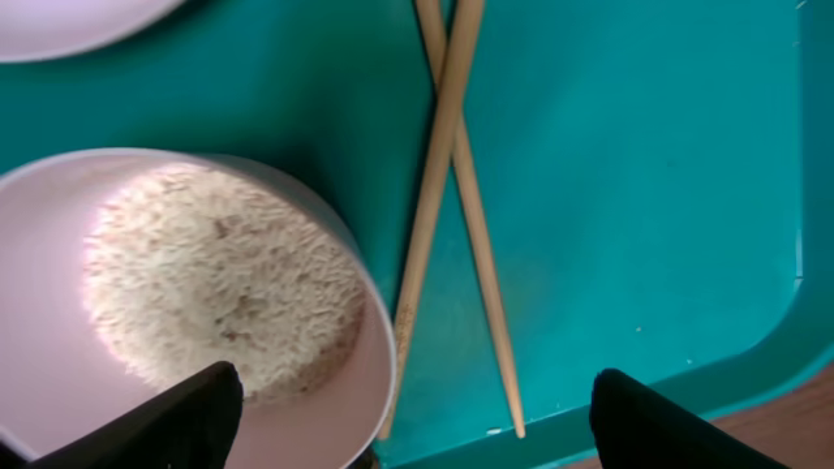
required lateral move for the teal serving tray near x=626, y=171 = Right.
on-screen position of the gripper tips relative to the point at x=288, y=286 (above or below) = Below.
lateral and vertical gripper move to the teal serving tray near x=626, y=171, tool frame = 0.075 m to the right; 0.027 m up.
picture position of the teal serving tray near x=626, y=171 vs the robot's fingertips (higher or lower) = Higher.
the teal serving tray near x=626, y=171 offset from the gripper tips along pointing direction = 0.075 m.
